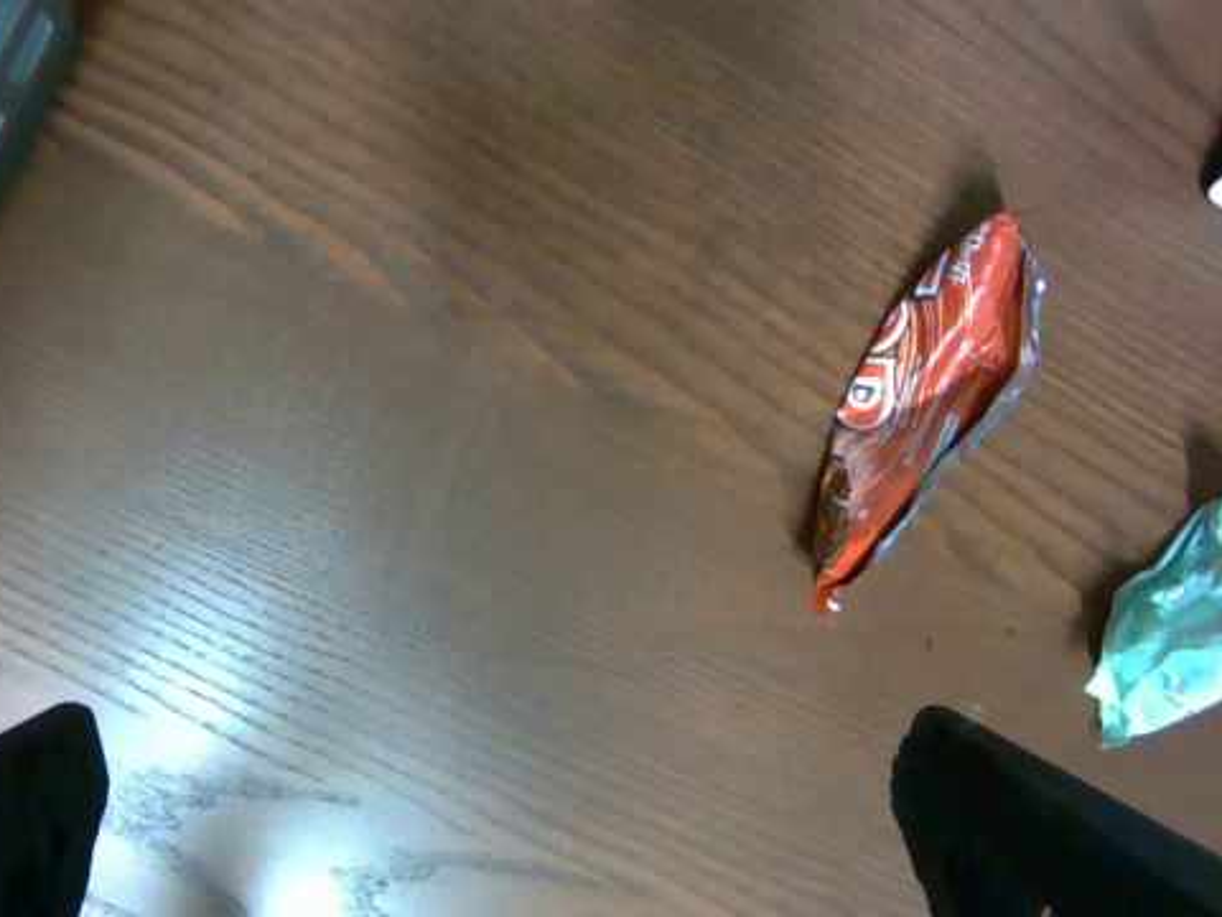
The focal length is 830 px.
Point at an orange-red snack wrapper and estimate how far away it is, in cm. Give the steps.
Location: (945, 368)
Edges: (859, 367), (962, 454)
Apparent size = √((962 - 859)² + (454 - 367)²) = 135 px
True size ≈ 5.2 cm
Depth = focal length · true size / apparent size = 830 · 5.2 / 135 = 32.0 cm
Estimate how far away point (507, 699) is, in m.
0.329
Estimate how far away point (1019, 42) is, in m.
0.331
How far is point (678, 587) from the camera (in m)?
0.333
